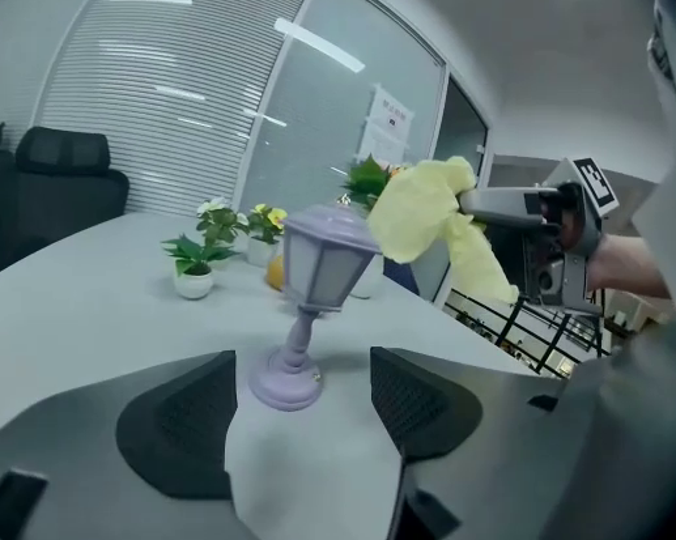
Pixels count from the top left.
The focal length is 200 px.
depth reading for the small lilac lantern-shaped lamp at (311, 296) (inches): 5.4
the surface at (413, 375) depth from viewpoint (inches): 2.6
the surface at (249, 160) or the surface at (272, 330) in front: surface at (272, 330)
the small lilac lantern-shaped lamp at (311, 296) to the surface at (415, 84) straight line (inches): 63.4
